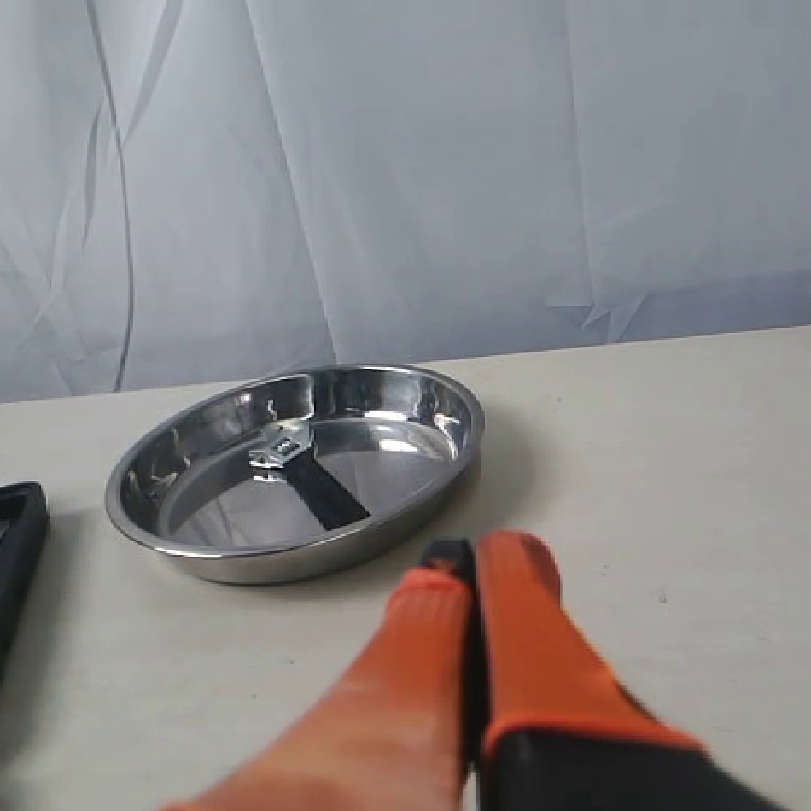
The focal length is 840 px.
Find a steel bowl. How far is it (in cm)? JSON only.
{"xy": [198, 490], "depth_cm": 56.5}
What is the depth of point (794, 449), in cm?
52.3
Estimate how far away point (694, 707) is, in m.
0.36
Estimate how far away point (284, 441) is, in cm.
59.7
